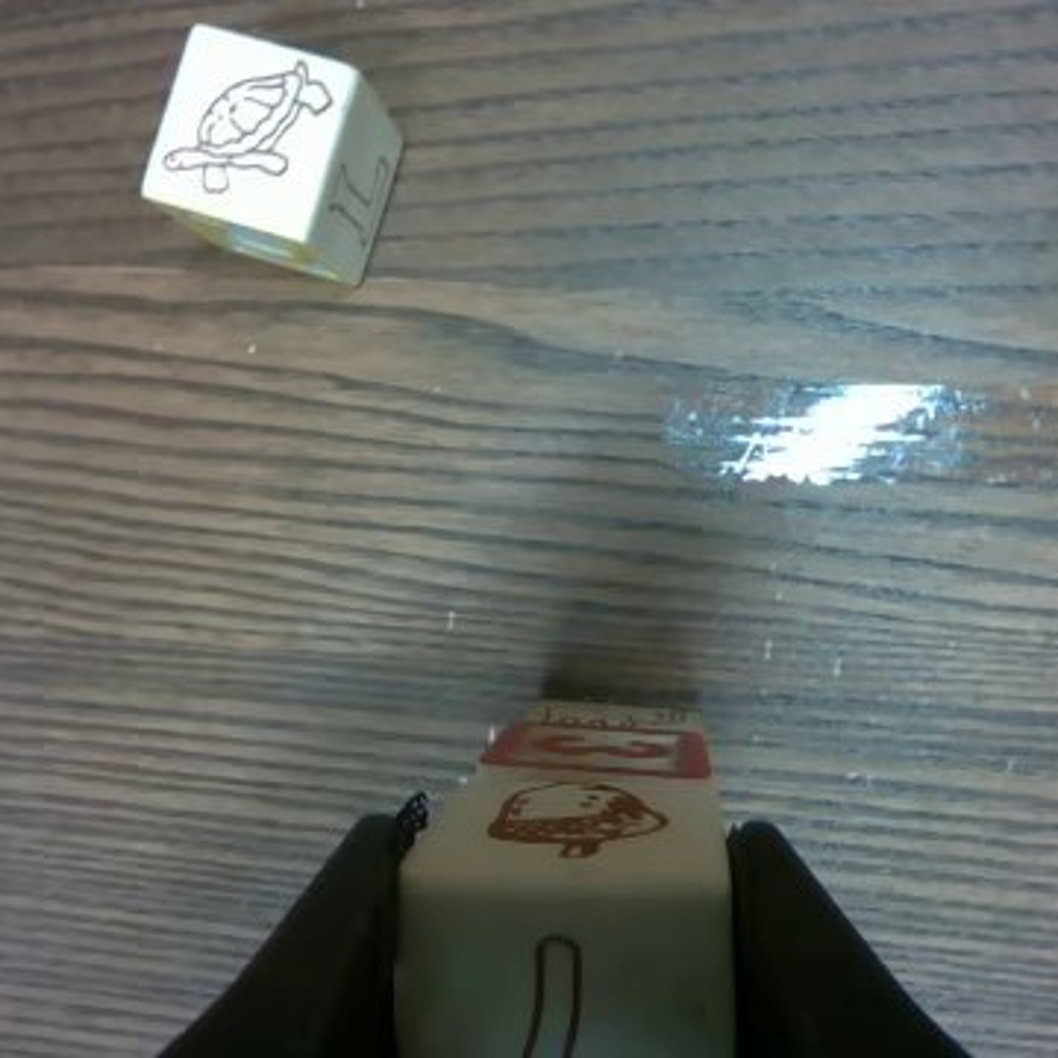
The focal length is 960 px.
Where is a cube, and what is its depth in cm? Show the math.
Pixel: (277, 145)
Endpoints: (162, 118), (390, 188)
Size in the image = sqrt((390 - 162)^2 + (188 - 118)^2) = 239 px
Actual size ≈ 3.9 cm
Depth = focal length * actual size / size in the image = 960 * 3.9 / 239 = 15.7 cm
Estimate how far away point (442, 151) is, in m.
0.184
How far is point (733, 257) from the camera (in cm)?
17.9
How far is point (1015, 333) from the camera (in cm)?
17.5
